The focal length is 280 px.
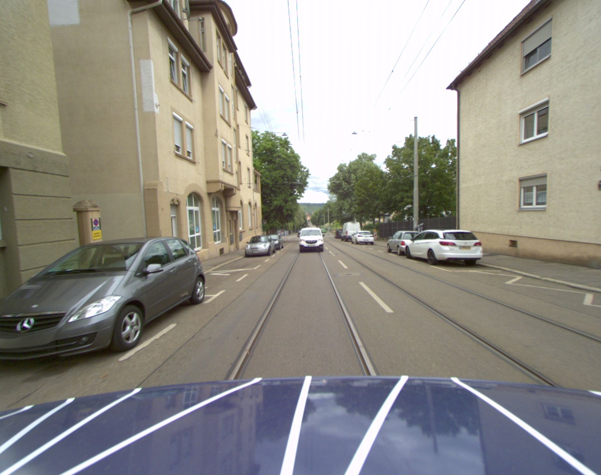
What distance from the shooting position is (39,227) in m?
6.48

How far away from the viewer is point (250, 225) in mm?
28834

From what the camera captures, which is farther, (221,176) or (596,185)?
(221,176)

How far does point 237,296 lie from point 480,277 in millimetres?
7575

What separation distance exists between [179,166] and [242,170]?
42.8 feet

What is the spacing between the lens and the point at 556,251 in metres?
10.0

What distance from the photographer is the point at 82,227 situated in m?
7.84

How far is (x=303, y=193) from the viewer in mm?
44010

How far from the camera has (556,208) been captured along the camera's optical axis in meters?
9.96

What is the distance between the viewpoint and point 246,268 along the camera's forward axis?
1356cm

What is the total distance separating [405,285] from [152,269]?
634 centimetres

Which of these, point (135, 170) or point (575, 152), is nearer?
point (575, 152)

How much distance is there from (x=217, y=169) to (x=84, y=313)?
1437 cm

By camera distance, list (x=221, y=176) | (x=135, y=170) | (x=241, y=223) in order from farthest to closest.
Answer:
(x=241, y=223) → (x=221, y=176) → (x=135, y=170)

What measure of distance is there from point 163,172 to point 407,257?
11.8 metres

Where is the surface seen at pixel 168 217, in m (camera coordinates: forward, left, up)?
(12.32, 5.63, 0.87)

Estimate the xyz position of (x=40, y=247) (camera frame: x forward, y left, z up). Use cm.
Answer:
(651, 578, -22)

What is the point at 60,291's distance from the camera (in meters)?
3.97

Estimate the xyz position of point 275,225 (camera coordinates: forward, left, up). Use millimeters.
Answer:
(50852, 4456, 2126)

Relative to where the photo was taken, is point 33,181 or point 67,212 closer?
point 33,181

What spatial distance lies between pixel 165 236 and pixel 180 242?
164 cm

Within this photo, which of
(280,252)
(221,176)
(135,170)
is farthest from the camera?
(280,252)

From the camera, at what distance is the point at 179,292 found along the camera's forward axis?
18.3 feet
